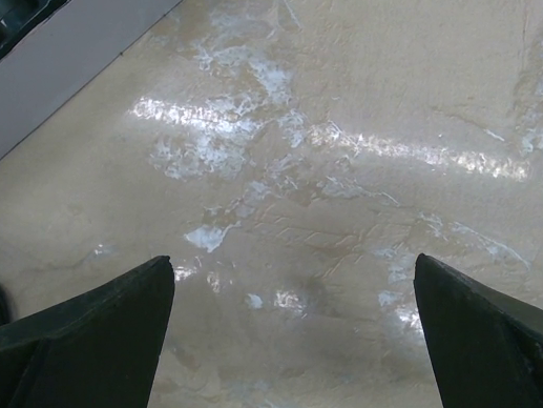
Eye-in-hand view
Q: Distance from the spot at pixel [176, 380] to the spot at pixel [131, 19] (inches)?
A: 8.4
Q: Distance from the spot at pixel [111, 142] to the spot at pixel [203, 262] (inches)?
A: 3.6
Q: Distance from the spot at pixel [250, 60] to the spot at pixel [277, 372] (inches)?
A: 7.4
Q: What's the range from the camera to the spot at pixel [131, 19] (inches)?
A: 9.3
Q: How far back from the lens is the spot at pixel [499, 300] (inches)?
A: 3.8
